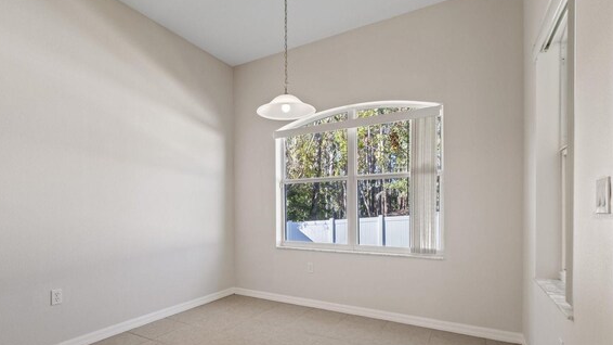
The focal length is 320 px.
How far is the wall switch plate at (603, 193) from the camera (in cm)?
107.8
